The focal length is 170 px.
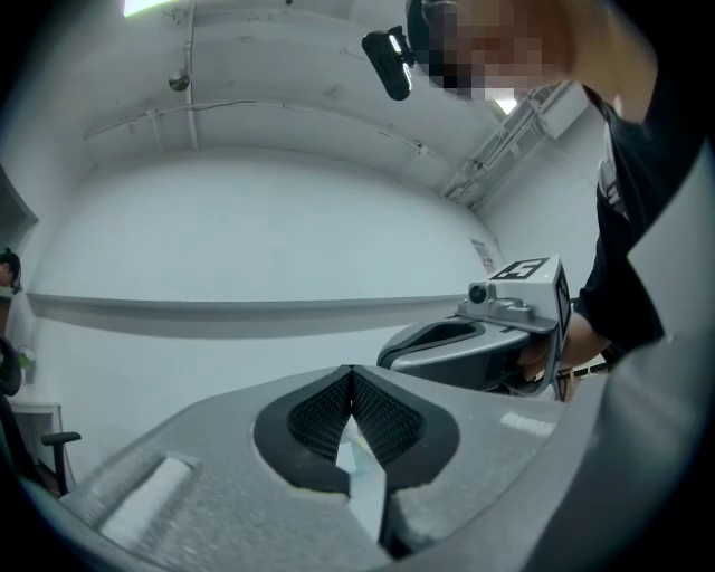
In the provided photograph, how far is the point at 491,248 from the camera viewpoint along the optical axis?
2.149m

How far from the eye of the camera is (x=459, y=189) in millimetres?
2155

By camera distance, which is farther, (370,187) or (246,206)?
(370,187)

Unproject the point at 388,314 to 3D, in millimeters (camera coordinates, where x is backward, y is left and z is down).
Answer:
(-1165, -233, 229)

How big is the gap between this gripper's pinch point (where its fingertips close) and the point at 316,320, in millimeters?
914

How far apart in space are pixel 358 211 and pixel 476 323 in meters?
1.361

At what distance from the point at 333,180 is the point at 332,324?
1280 millimetres

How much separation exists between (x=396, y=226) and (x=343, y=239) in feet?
1.858

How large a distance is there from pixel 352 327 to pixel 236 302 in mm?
671

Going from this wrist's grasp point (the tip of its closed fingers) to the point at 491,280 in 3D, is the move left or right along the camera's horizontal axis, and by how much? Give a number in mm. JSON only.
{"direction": "right", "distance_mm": 121}

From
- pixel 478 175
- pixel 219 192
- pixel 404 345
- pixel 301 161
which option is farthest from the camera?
pixel 478 175

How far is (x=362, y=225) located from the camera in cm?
128.0

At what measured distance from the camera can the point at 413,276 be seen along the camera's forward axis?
48.53 inches

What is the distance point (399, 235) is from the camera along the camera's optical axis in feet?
4.564

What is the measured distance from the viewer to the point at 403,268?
1.229 metres

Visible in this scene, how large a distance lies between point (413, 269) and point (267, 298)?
1.027m

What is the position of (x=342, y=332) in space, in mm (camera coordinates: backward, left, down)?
(-996, 78, 305)

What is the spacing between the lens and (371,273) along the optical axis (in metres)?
1.098

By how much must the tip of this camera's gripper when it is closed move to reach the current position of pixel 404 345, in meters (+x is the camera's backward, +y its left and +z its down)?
(-0.007, -0.029, -0.006)

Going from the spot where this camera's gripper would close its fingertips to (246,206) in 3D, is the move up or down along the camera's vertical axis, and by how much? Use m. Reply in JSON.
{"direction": "up", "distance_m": 0.574}

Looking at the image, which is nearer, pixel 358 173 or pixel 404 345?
pixel 404 345

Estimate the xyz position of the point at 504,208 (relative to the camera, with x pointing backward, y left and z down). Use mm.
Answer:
(-2085, -2426, -1203)

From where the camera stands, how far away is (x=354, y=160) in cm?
170.6

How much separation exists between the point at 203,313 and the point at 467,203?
11.877ft

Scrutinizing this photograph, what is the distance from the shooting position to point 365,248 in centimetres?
117.8

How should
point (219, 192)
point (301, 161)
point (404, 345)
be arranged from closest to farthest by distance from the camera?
point (404, 345) < point (219, 192) < point (301, 161)

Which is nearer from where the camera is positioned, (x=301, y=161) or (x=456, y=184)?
(x=301, y=161)
